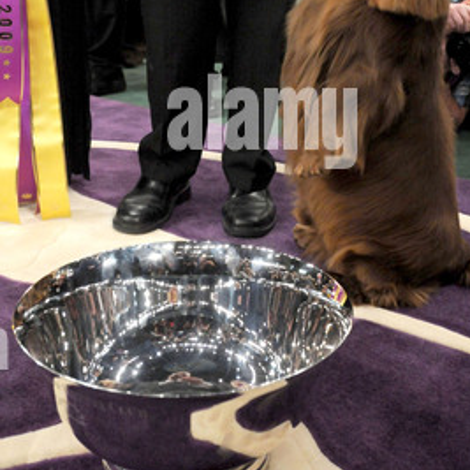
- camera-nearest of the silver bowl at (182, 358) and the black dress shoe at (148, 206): silver bowl
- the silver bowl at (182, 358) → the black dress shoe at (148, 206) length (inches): 21
